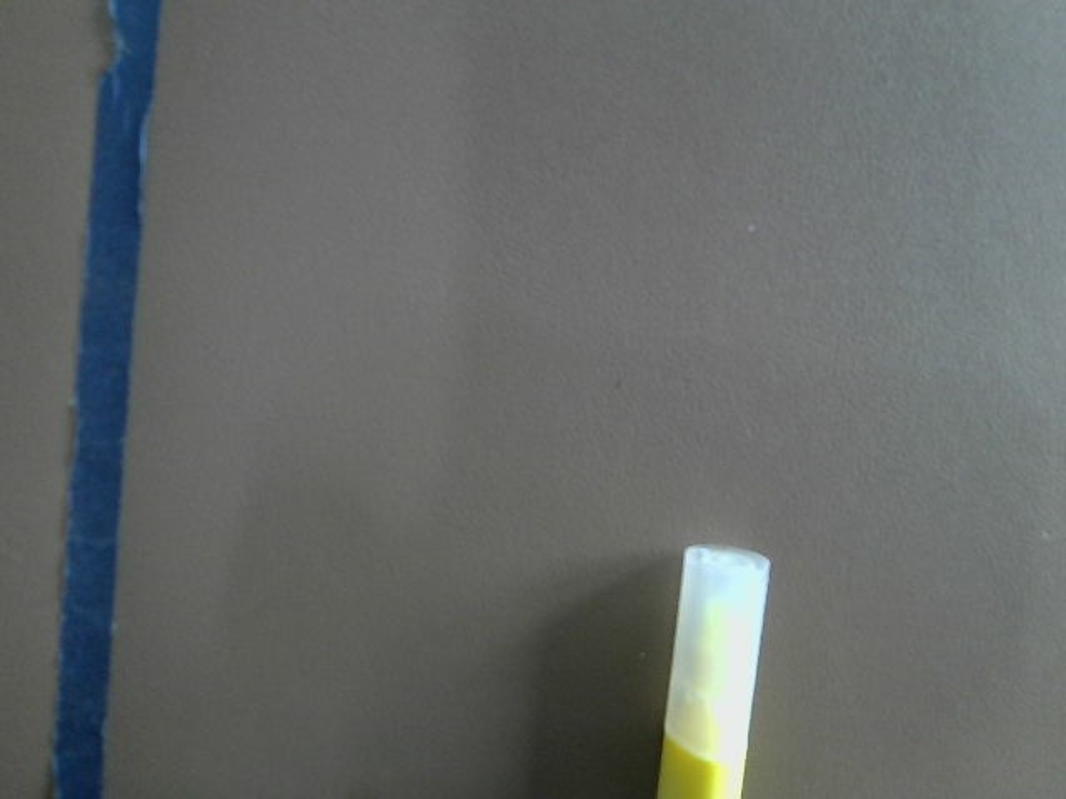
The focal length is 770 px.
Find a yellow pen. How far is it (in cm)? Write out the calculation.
Pixel: (723, 578)
Opposite edges: (671, 670), (754, 680)
Apparent span = sqrt((754 - 671)^2 + (680 - 670)^2) = 84 px
Physical span ≈ 1.5 cm
Depth = focal length * physical span / apparent span = 770 * 1.5 / 84 = 13.8 cm
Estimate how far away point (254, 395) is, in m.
0.14
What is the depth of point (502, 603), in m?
0.15
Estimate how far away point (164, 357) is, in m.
0.14
